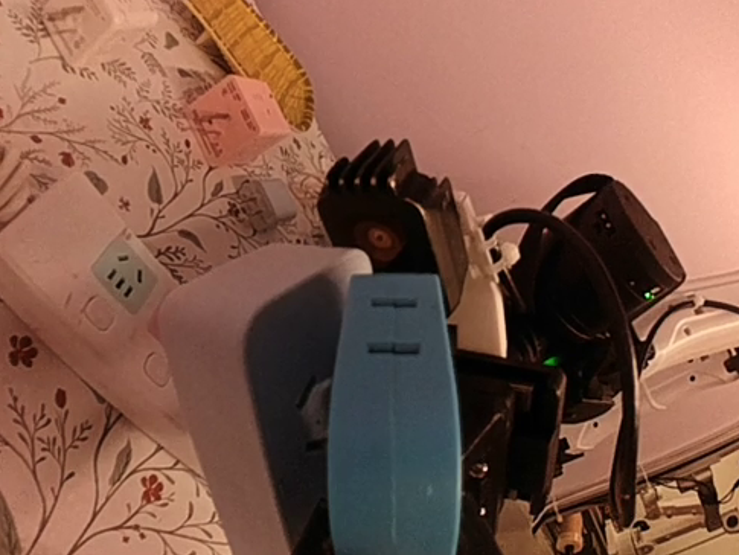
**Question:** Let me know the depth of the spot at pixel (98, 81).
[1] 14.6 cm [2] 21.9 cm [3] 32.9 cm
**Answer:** [3] 32.9 cm

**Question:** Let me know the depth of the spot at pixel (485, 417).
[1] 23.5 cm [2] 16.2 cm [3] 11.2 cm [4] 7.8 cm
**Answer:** [2] 16.2 cm

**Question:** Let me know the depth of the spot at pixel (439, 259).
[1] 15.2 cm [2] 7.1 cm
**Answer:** [1] 15.2 cm

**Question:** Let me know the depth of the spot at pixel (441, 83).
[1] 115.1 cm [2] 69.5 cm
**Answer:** [2] 69.5 cm

